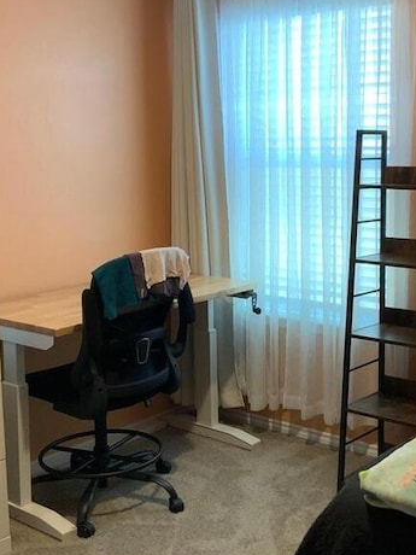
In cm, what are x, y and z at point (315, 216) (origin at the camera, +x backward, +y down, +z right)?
(-365, -28, 49)

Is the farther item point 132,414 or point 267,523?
point 132,414

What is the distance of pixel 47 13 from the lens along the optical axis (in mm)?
3502

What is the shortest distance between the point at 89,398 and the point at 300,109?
161cm

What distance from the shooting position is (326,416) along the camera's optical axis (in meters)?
3.73

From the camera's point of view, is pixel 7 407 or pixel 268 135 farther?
pixel 268 135

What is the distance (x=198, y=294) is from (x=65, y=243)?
0.67 meters

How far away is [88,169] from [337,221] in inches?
46.4

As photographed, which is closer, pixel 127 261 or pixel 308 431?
pixel 127 261

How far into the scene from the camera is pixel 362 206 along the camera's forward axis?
11.4 feet

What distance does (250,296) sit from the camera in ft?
12.5

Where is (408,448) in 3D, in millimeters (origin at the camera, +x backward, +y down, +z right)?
(-1754, 376, 441)

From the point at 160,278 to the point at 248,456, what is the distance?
112cm

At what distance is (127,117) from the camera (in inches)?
153

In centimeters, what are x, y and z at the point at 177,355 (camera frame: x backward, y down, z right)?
(-327, 31, -12)

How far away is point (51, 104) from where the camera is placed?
356cm

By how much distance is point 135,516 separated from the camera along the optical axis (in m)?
3.16

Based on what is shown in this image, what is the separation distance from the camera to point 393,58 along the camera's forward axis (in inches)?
130

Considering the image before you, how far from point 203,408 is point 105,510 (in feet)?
2.91

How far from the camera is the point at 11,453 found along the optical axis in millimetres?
3127

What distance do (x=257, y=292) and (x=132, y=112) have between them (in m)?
1.07
